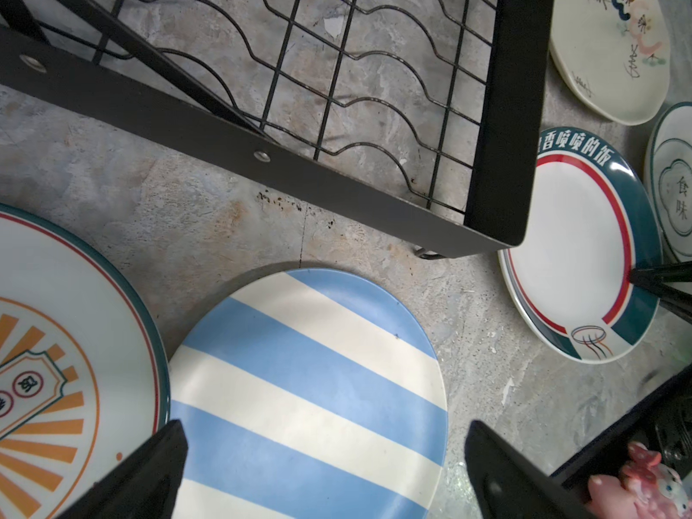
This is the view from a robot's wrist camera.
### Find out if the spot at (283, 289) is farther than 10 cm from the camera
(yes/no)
yes

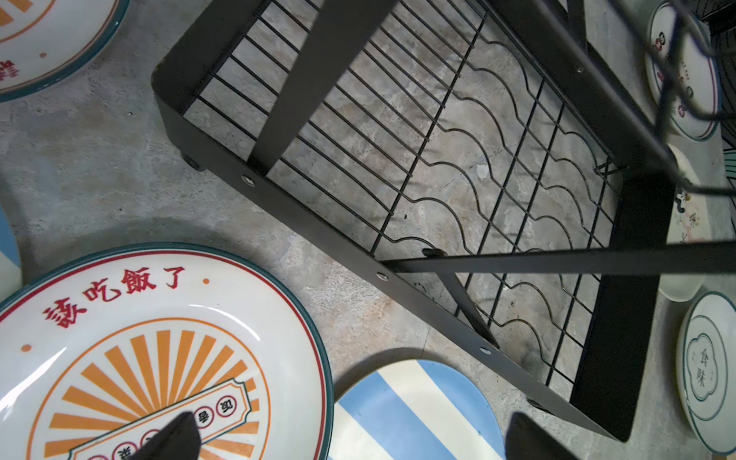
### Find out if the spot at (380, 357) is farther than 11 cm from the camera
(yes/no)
yes

